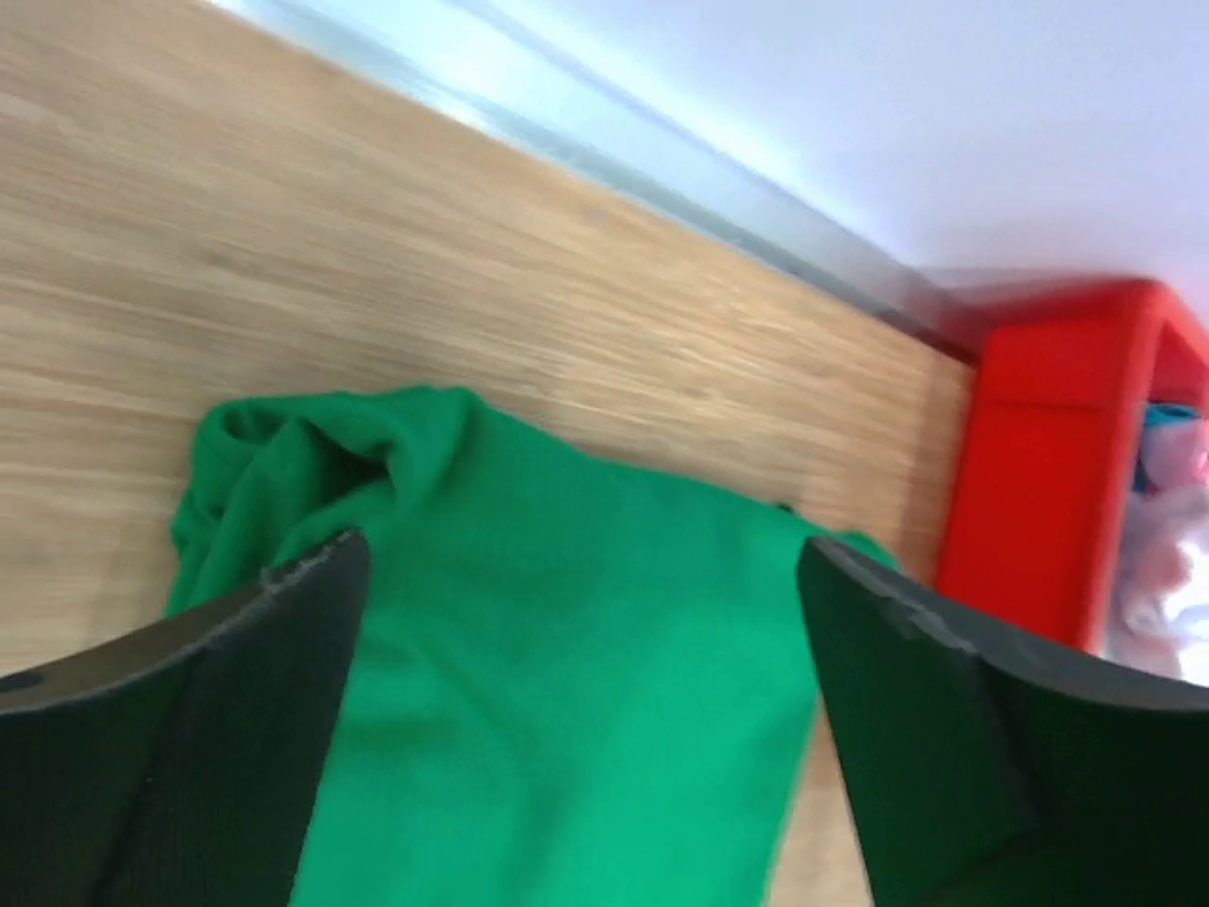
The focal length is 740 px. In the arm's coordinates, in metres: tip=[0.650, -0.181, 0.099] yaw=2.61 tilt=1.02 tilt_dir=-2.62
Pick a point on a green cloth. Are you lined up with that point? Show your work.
Green cloth: pixel (577, 709)
Where the gripper would land if lowered vertically: (496, 529)
Gap right in the image ≈ 0.025 m
Gap up in the image ≈ -0.050 m
Image right, in the arm's axes = (cos(yaw), sin(yaw)) = (cos(2.61), sin(2.61)) = (-0.862, 0.507)
Image up, in the arm's axes = (-sin(yaw), cos(yaw)) = (-0.507, -0.862)
Move = gap right * image right + gap up * image up = 0.025 * (-0.862, 0.507) + (-0.050) * (-0.507, -0.862) = (0.004, 0.056) m
New position = tip + move = (0.650, -0.181) + (0.004, 0.056) = (0.654, -0.125) m
Distance to move = sqrt(0.004^2 + 0.056^2) = 0.056 m
Lined up (within 0.02 m)? 0.056 >= 0.02, so no
